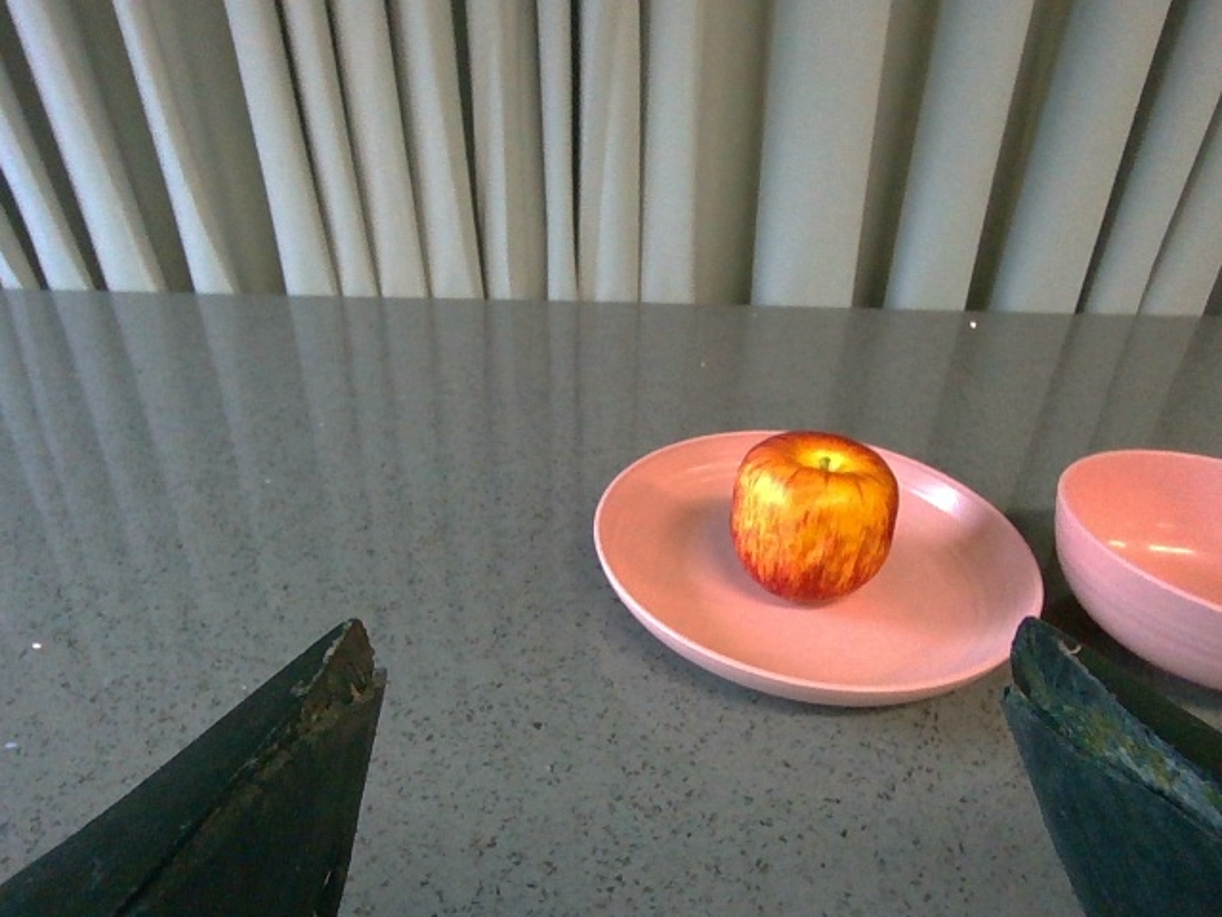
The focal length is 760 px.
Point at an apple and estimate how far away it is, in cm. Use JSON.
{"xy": [816, 495], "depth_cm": 30.1}
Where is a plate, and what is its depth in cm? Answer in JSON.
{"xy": [930, 625], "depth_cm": 32.3}
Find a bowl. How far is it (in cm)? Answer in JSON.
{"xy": [1138, 511], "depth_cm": 36.1}
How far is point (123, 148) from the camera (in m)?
0.684
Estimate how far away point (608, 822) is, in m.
0.244
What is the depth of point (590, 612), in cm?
33.5
